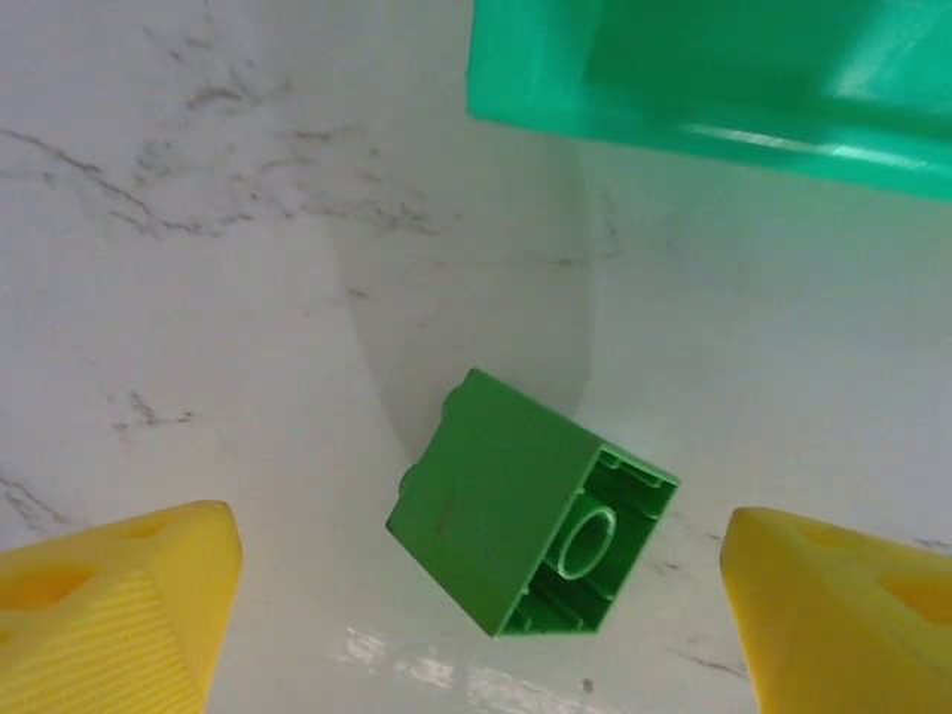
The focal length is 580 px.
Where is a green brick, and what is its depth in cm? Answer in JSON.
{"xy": [530, 516], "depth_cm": 8.4}
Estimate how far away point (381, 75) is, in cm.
11.0
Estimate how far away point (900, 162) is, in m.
0.08
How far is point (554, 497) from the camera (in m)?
0.08
